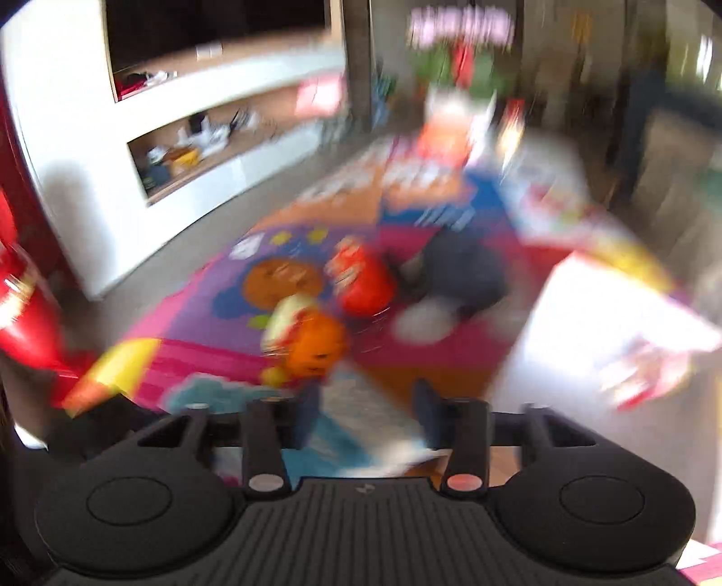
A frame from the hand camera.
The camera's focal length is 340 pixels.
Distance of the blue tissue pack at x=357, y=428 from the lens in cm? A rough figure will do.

21

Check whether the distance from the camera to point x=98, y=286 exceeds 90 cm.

yes

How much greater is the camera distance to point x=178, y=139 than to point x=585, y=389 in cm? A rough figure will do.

125

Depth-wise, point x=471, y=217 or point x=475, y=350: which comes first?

point x=475, y=350

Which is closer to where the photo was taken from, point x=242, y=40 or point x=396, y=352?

point x=396, y=352

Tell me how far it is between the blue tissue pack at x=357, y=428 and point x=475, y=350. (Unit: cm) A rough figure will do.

12

